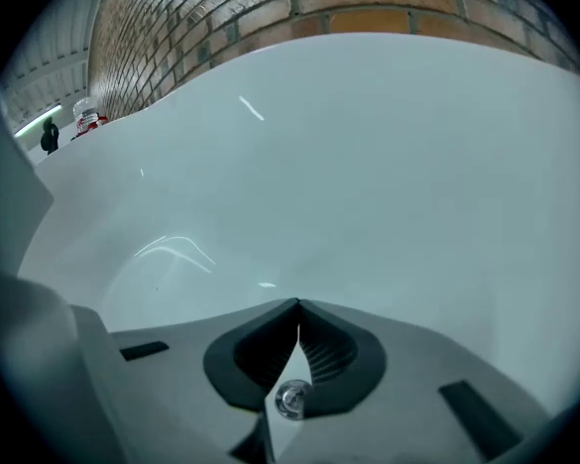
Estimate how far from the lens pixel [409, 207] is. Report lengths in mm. 128
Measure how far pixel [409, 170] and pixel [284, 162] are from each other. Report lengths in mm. 147
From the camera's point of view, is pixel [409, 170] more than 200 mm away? no
